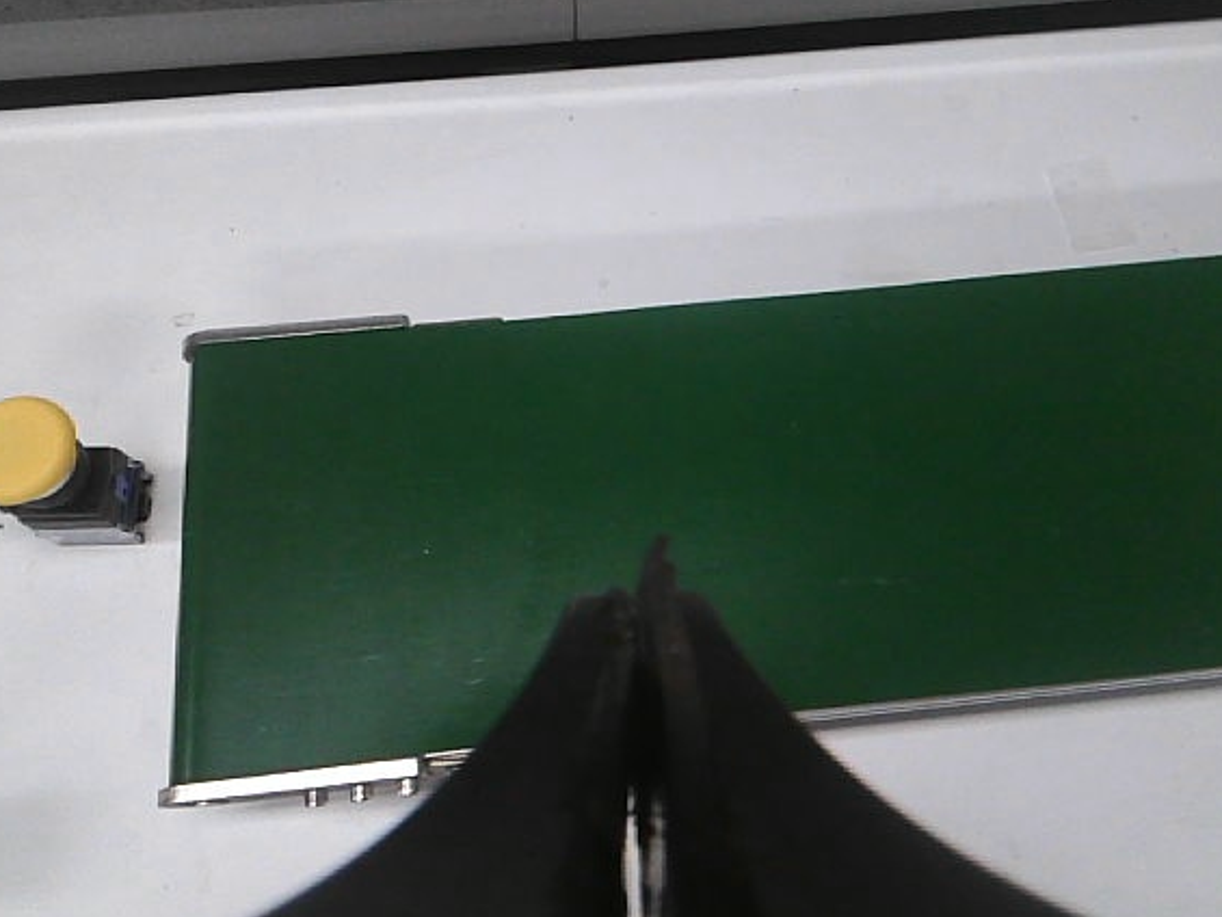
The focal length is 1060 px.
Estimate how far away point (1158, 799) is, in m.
0.394
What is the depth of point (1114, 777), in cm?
39.7
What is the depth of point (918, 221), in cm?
48.4
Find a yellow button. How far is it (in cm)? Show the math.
Pixel: (18, 450)
Edge pixels: (13, 399), (22, 503)
Size in the image = √((22 - 13)² + (503 - 399)²) = 104 px
Real size ≈ 3.6 cm
Distance = focal length × real size / size in the image = 1060 × 3.6 / 104 = 36.7 cm
